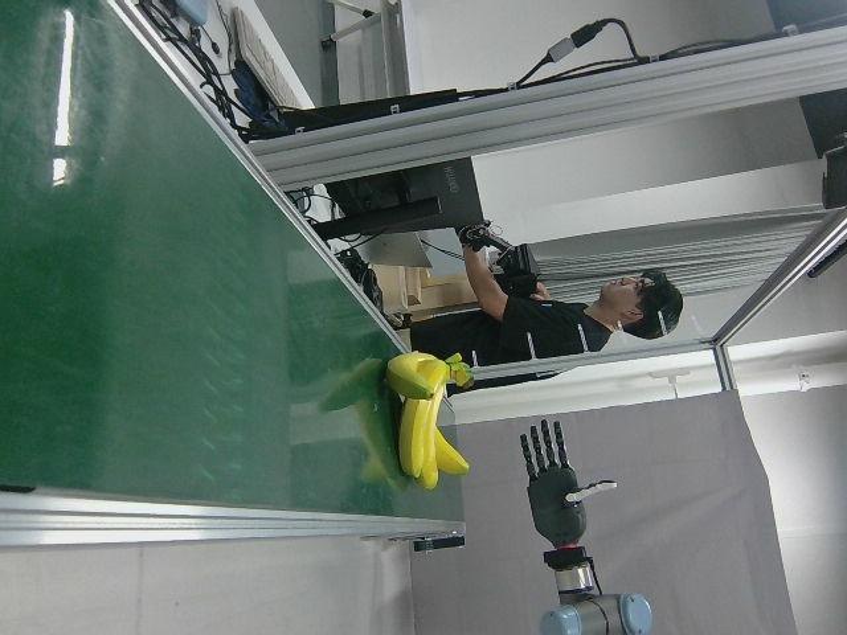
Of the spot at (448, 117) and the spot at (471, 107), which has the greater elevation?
the spot at (471, 107)
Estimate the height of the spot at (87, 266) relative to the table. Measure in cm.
0.0 cm
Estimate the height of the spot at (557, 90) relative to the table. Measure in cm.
26.5 cm
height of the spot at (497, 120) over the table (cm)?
20.0 cm
